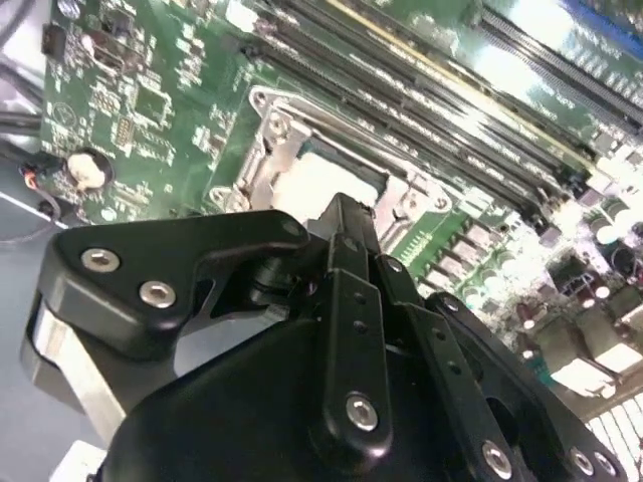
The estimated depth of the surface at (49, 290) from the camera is 68 mm.
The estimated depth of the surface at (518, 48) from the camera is 145 mm.
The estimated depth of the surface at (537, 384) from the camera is 97 mm.
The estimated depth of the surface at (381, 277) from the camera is 118 mm.
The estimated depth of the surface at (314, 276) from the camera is 116 mm.
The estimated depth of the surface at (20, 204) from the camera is 224 mm.
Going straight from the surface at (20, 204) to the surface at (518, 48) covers 262 mm.
